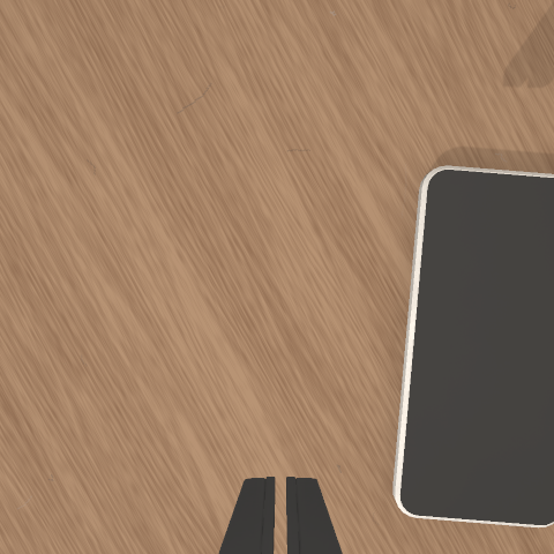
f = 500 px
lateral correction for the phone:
right
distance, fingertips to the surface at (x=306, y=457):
4 inches
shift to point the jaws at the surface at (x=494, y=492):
right by 4 inches, down by 2 inches
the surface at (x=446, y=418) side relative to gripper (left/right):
right
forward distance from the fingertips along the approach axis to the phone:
3 inches
